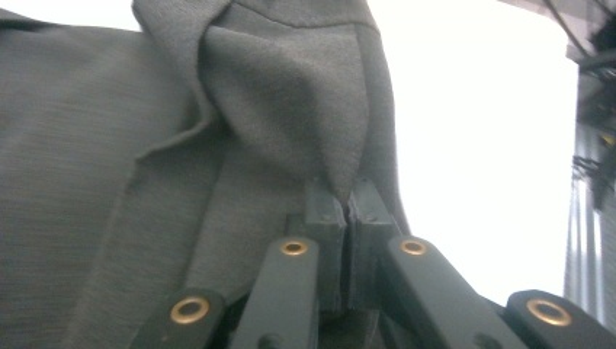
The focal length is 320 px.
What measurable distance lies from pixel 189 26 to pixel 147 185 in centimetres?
8.0

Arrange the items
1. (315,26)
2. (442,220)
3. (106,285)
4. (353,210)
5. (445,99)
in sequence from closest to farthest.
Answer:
1. (353,210)
2. (106,285)
3. (315,26)
4. (442,220)
5. (445,99)

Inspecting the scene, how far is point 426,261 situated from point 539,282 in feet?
0.660

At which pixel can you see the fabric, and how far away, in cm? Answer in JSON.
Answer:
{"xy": [291, 93], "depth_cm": 13.4}

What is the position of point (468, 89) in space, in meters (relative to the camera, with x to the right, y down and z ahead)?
(0.147, -0.078, 0.286)

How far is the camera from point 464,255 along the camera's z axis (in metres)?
0.216

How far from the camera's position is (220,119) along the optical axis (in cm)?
16.3

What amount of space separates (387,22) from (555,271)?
0.259m

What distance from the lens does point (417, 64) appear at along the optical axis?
29.5 cm

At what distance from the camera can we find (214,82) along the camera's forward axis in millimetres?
154

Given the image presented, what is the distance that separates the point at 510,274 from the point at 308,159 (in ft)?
0.569

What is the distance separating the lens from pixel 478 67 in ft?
0.980

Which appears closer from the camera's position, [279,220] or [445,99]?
[279,220]

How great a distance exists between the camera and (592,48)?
45.72 inches

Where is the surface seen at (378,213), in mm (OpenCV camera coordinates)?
(20, 11, 90)

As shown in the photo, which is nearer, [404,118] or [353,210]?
[353,210]

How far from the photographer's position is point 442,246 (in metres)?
0.218

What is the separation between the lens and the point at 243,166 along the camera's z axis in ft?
0.525
